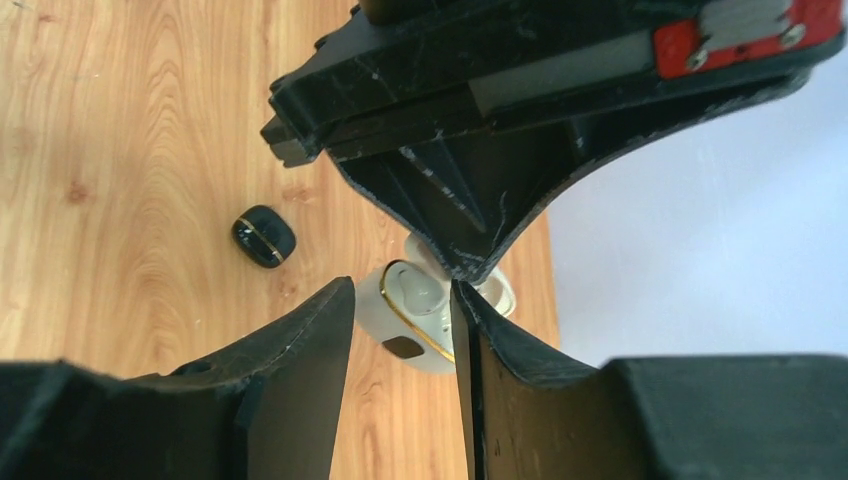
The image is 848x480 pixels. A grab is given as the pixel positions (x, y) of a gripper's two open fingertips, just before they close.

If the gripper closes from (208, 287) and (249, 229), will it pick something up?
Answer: No

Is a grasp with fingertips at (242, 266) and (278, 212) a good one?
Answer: Yes

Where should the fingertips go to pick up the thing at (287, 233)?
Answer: [[235, 262], [285, 215]]

